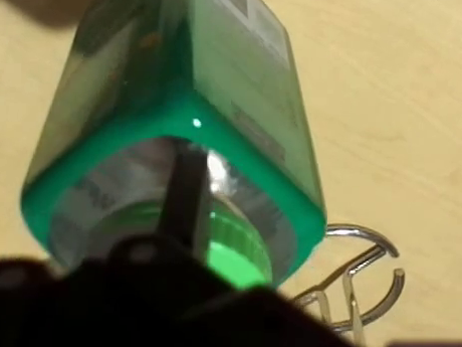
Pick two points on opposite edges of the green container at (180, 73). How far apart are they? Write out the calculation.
Actual size ≈ 9.5 cm
Opposite edges: (57, 93), (305, 117)
Size in the image = √((305 - 57)² + (117 - 93)²) = 249 px
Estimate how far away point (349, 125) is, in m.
0.614
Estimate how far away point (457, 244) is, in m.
0.695
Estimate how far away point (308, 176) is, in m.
0.253
